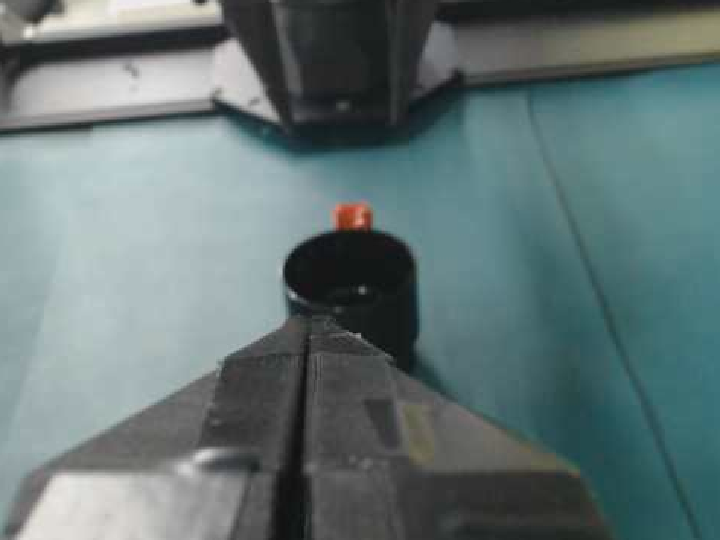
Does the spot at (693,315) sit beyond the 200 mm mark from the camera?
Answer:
yes
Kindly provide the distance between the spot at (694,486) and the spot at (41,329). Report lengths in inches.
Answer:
Somewhere around 15.2 in.
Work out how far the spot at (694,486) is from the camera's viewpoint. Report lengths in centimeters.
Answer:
Depth: 44.0 cm.
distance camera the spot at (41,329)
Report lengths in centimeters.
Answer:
Close to 58.3 cm.
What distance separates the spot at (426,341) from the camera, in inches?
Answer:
About 21.4 in from the camera.
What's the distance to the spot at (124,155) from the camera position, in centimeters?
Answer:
The camera is 76.5 cm from the spot at (124,155).
